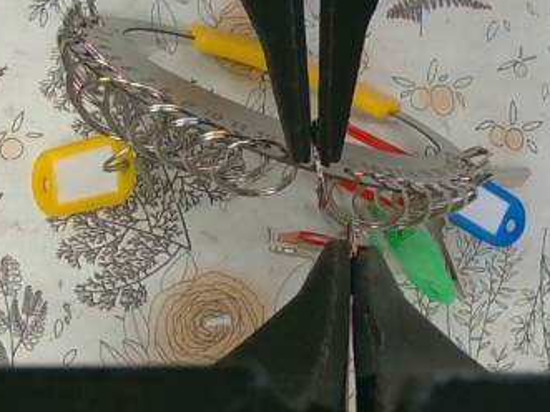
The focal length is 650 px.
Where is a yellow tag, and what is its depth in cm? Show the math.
Pixel: (72, 181)
Opposite edges: (32, 189), (135, 163)
Apparent span = sqrt((135 - 32)^2 + (189 - 163)^2) = 106 px
Physical span ≈ 3.3 cm
Distance from the camera = focal length * physical span / apparent span = 650 * 3.3 / 106 = 20.2 cm
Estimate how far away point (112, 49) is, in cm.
16.9
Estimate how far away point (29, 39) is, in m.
0.22
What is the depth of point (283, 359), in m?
0.08
